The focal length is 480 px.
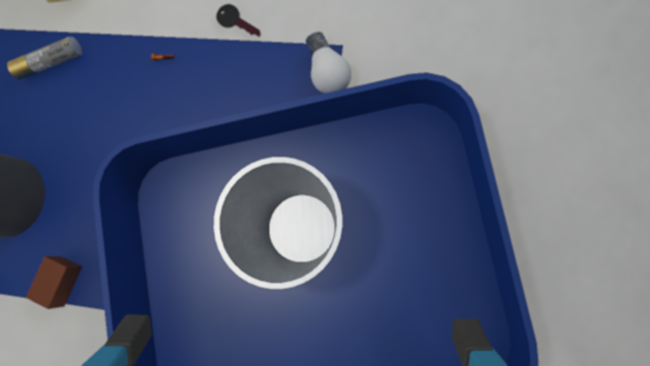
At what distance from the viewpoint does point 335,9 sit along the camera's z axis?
16.79 inches

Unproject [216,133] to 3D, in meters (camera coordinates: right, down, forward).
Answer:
(-0.086, -0.039, 0.382)

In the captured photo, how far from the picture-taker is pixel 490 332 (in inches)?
14.37

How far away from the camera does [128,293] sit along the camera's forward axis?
381mm

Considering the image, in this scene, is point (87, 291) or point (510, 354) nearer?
point (510, 354)

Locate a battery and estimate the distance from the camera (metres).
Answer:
(45,58), 0.444 metres

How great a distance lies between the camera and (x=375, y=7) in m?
0.421

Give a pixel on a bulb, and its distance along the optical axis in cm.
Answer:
[327, 65], 38.4 cm

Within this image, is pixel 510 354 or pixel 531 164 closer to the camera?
pixel 510 354

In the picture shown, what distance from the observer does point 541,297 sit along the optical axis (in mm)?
367

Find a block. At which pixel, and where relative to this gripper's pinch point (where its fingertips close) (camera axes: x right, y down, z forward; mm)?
[54, 282], offset (-221, 40, 258)

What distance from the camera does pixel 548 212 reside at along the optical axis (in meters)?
0.375

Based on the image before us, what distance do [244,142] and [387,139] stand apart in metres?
0.124

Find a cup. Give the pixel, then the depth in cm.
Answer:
(277, 223), 39.8 cm

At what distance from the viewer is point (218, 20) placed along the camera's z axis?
0.438m

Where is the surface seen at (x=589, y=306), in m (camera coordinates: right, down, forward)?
(0.199, 0.093, 0.361)

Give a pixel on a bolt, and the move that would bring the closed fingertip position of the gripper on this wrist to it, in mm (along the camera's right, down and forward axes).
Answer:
[156, 57], offset (-147, -159, 294)

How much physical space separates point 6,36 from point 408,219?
0.429m

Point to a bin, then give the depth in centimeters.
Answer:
[382, 264], 38.4 centimeters

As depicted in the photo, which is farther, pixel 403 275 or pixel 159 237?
pixel 159 237

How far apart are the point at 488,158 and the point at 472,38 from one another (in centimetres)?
13.0

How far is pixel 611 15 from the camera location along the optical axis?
0.389 m

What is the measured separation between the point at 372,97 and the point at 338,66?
42 millimetres
